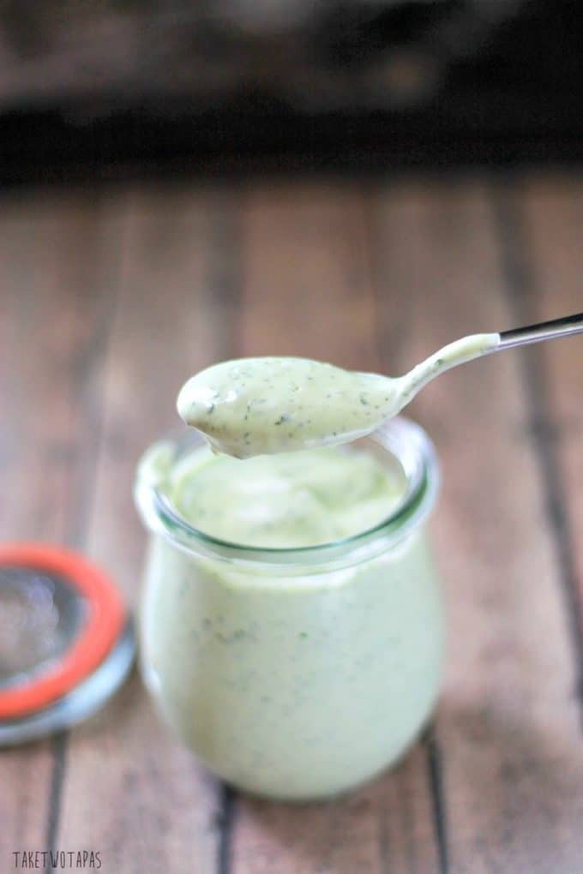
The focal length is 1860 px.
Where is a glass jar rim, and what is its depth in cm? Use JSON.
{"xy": [315, 555], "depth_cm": 41.5}
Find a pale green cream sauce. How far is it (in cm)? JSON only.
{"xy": [303, 399], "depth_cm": 40.8}
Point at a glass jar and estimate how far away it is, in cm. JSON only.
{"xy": [296, 636], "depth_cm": 42.4}
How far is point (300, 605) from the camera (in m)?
0.42
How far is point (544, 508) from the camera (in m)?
0.55
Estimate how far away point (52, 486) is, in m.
0.57
